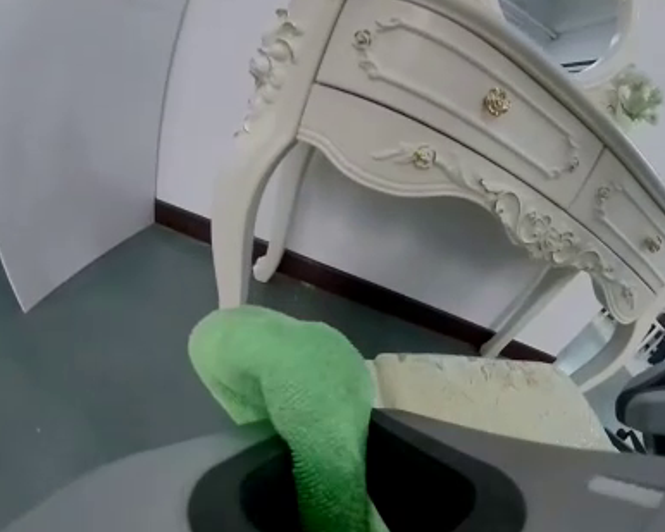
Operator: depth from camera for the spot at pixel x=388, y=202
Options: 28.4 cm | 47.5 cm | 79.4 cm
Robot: 79.4 cm
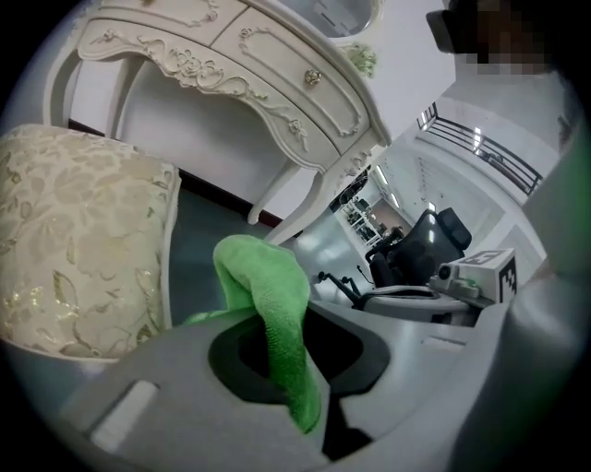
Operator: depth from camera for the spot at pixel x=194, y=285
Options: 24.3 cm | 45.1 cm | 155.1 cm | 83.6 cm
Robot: 45.1 cm
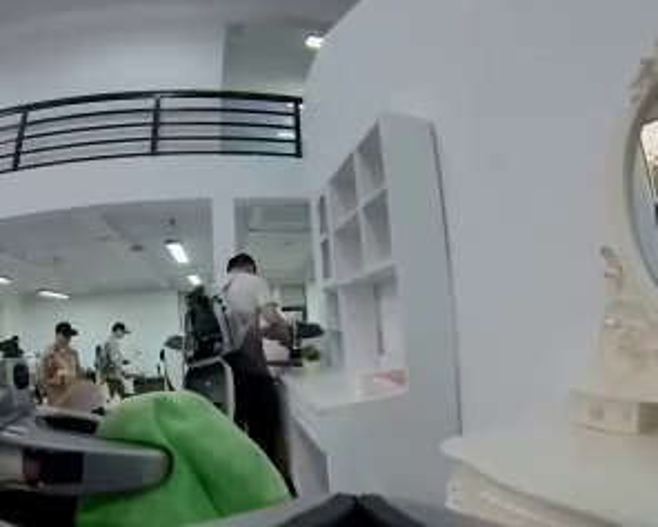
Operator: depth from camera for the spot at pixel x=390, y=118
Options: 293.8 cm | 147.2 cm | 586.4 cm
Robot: 147.2 cm
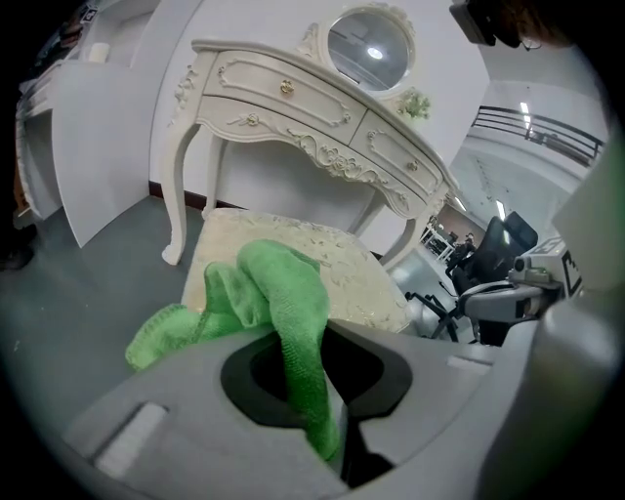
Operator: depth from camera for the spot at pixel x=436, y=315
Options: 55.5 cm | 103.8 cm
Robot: 103.8 cm
